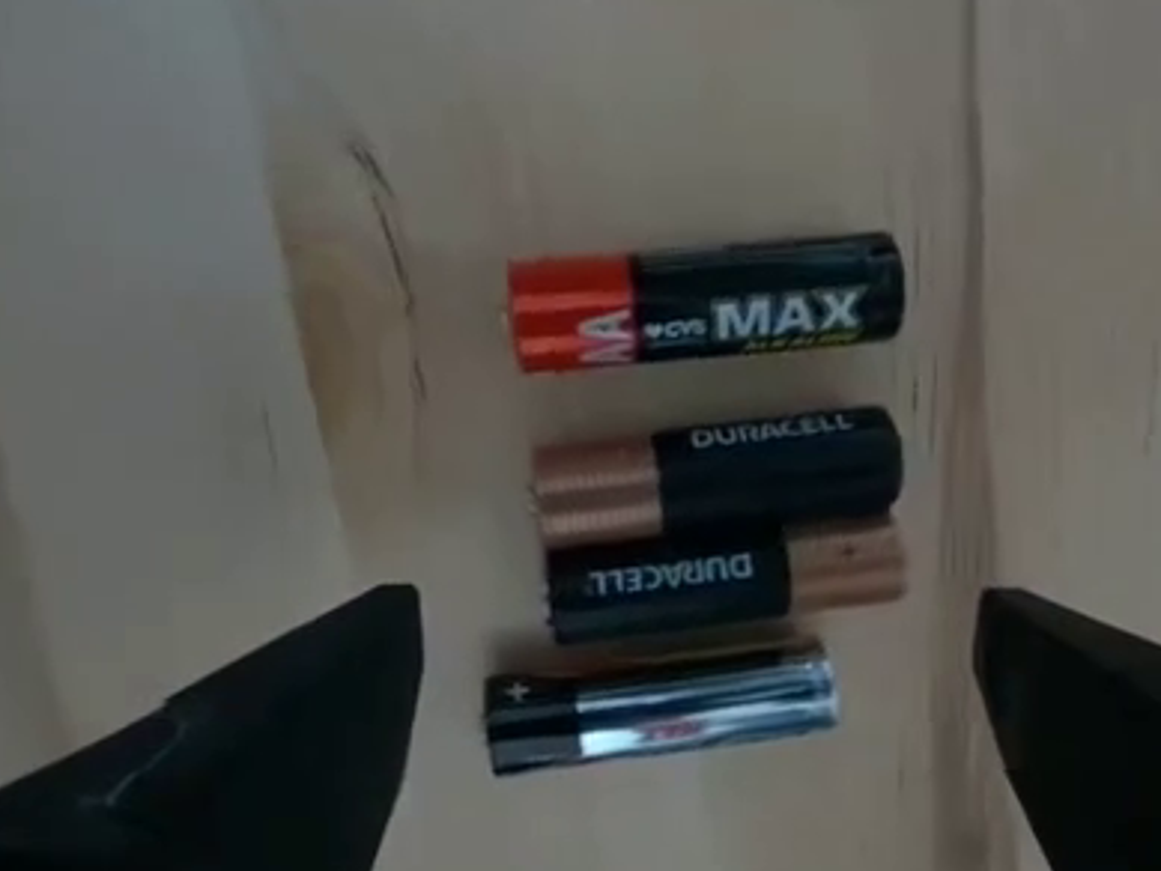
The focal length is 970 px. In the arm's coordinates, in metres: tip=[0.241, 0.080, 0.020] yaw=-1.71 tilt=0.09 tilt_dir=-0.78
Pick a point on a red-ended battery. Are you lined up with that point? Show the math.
Red-ended battery: at (804, 293)
Spot straight below the gripper: (682, 549)
Error right in the image ≈ 0.014 m
Error up in the image ≈ 0.034 m
Image right, in the arm's axes = (cos(yaw), sin(yaw)) = (cos(-1.71), sin(-1.71)) = (-0.139, -0.990)
Image up, in the arm's axes = (-sin(yaw), cos(yaw)) = (0.990, -0.139)
Move = error right · image right + error up · image up = 0.014 · (-0.139, -0.990) + 0.034 · (0.990, -0.139) = (0.032, -0.019) m
Goal = tip + move = (0.241, 0.080) + (0.032, -0.019) = (0.273, 0.061) m
Distance to move = √(0.032² + (-0.019)²) = 0.037 m
Lined up (within 0.02 m)? 0.037 ≥ 0.02, so no
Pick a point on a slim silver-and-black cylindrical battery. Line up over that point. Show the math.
Slim silver-and-black cylindrical battery: at (753, 696)
Spot straight below the gripper: (682, 549)
Error right in the image ≈ 0.010 m
Error up in the image ≈ -0.023 m
Image right, in the arm's axes = (cos(yaw), sin(yaw)) = (cos(-1.71), sin(-1.71)) = (-0.139, -0.990)
Image up, in the arm's axes = (-sin(yaw), cos(yaw)) = (0.990, -0.139)
Move = error right · image right + error up · image up = 0.010 · (-0.139, -0.990) + (-0.023) · (0.990, -0.139) = (-0.024, -0.007) m
Goal = tip + move = (0.241, 0.080) + (-0.024, -0.007) = (0.217, 0.073) m
Distance to move = √((-0.024)² + (-0.007)²) = 0.025 m
Lined up already (within 0.02 m)? 0.025 ≥ 0.02, so no
